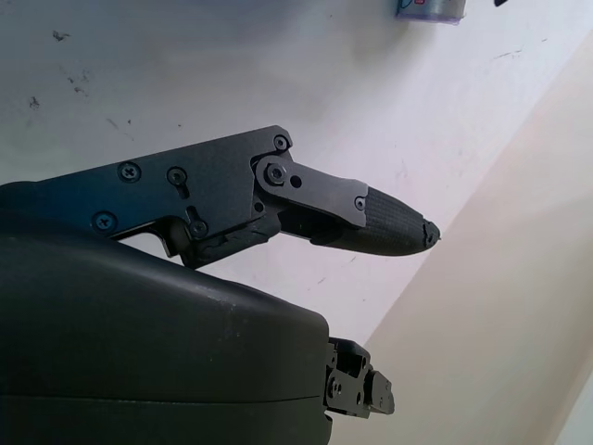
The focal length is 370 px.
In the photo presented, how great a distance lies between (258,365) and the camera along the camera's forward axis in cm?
7.1

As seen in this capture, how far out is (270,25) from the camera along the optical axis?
231 mm

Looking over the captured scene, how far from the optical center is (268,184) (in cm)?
8.9

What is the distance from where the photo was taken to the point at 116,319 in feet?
0.181

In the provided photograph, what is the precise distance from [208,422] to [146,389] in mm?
14

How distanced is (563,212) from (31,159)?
0.630 m

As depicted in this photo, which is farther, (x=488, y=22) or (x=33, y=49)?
(x=488, y=22)

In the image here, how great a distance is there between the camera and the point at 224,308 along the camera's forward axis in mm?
67

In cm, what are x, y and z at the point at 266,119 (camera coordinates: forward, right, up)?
(25.5, -2.7, 7.3)

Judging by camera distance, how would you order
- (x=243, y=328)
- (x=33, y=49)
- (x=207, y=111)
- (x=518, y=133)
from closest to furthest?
(x=243, y=328), (x=33, y=49), (x=207, y=111), (x=518, y=133)

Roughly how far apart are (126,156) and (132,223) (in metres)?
0.146

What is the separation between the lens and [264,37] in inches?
9.12

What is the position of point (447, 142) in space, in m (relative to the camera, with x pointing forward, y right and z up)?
(0.450, 0.177, 0.101)

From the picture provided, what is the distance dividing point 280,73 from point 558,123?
1.720 ft

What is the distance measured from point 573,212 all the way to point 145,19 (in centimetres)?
60.0

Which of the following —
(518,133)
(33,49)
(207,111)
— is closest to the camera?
(33,49)

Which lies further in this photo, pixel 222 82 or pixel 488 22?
pixel 488 22

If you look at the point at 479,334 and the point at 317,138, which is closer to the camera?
the point at 317,138

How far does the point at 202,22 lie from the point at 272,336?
0.192m

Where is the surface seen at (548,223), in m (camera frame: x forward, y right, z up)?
(0.534, 0.361, -0.001)

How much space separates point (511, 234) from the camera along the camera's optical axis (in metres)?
0.539

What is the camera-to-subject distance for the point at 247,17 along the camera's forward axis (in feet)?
0.717

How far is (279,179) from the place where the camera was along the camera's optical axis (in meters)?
0.091
